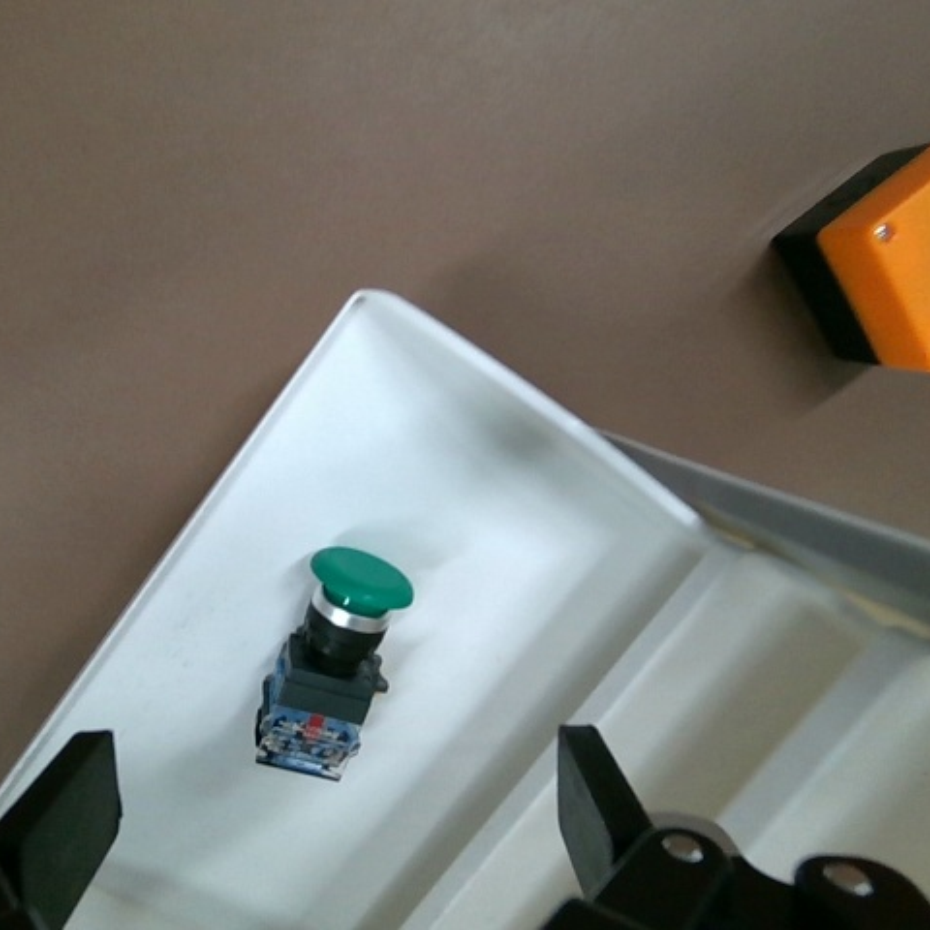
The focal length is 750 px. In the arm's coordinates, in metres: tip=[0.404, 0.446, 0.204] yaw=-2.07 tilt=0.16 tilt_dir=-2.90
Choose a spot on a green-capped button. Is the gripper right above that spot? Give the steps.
Green-capped button: at (367, 586)
Spot straight below the gripper: (321, 583)
Gap right in the picture: about 0.015 m
Gap up in the picture: about 0.000 m
Picture right, in the arm's axes = (cos(yaw), sin(yaw)) = (cos(-2.07), sin(-2.07)) = (-0.479, -0.878)
Picture up, in the arm's axes = (-sin(yaw), cos(yaw)) = (0.878, -0.479)
Move = gap right * picture right + gap up * picture up = 0.015 * (-0.479, -0.878) + 0.000 * (0.878, -0.479) = (-0.007, -0.013) m
Target = tip + move = (0.404, 0.446) + (-0.007, -0.013) = (0.397, 0.433) m
Length of the move = sqrt((-0.007)^2 + (-0.013)^2) = 0.015 m
Lined up (within 0.02 m)? 0.015 < 0.02, so yes
